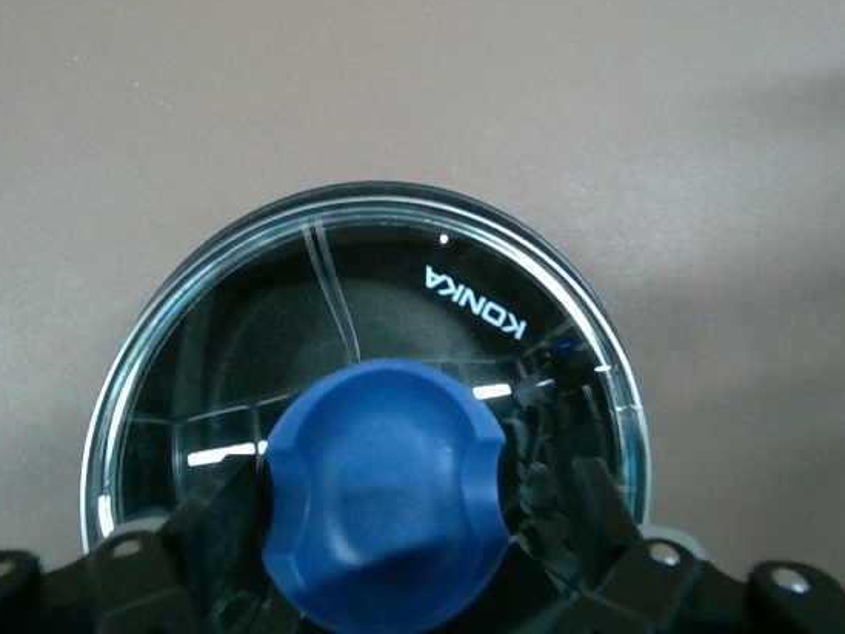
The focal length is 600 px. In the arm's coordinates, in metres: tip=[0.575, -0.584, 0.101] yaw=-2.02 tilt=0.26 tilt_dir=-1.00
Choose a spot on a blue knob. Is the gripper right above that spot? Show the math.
Blue knob: pixel (385, 488)
Spot straight below the gripper: (413, 496)
Gap right in the image ≈ -0.008 m
Gap up in the image ≈ 0.008 m
Image right, in the arm's axes = (cos(yaw), sin(yaw)) = (cos(-2.02), sin(-2.02)) = (-0.434, -0.901)
Image up, in the arm's axes = (-sin(yaw), cos(yaw)) = (0.901, -0.434)
Move = gap right × image right + gap up × image up = -0.008 × (-0.434, -0.901) + 0.008 × (0.901, -0.434) = (0.011, 0.004) m
Target = tip + move = (0.575, -0.584) + (0.011, 0.004) = (0.586, -0.580) m
Length of the move = √(0.011² + 0.004²) = 0.012 m
Lined up (within 0.02 m)? 0.012 < 0.02, so yes
